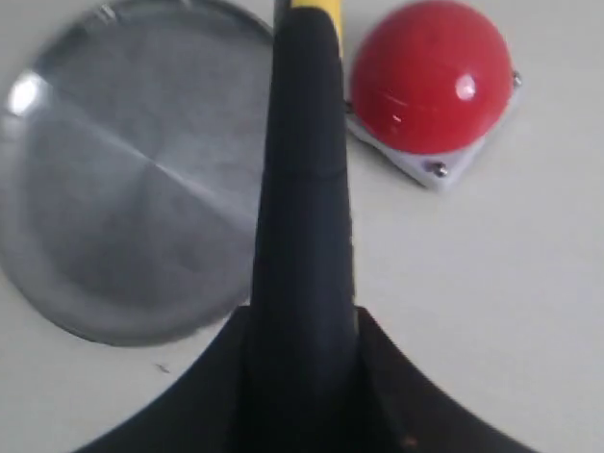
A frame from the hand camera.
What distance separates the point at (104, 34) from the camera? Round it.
About 37 cm

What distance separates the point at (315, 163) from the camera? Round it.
About 10 cm

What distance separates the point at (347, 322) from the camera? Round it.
About 9 cm

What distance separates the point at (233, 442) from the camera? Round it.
About 7 cm

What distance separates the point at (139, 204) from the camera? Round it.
About 35 cm

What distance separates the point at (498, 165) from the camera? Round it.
About 29 cm

